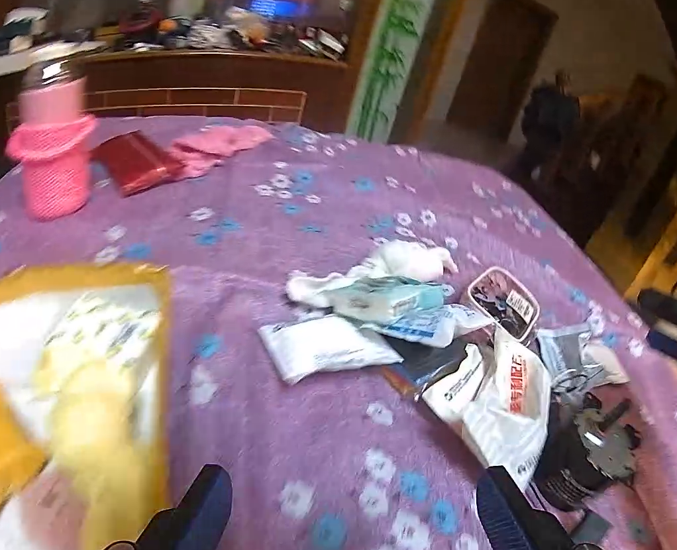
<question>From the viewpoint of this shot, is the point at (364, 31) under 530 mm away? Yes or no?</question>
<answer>no</answer>
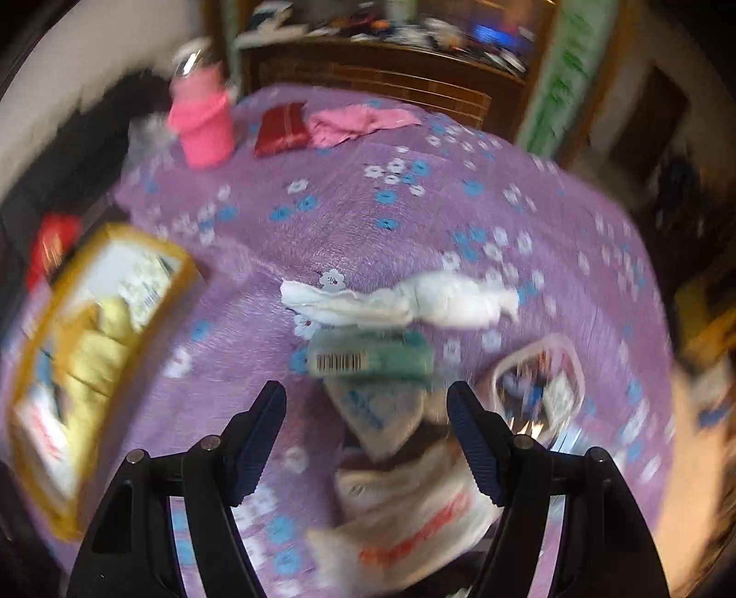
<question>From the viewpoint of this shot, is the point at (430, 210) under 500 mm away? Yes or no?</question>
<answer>yes</answer>
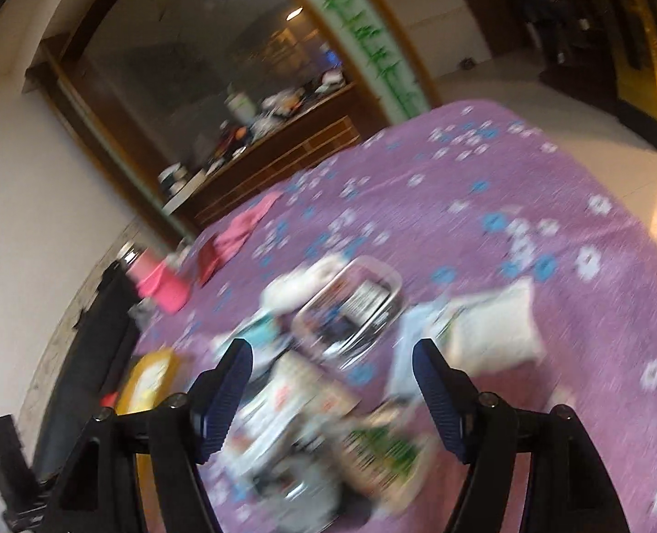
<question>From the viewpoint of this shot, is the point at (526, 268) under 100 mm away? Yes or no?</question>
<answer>no</answer>
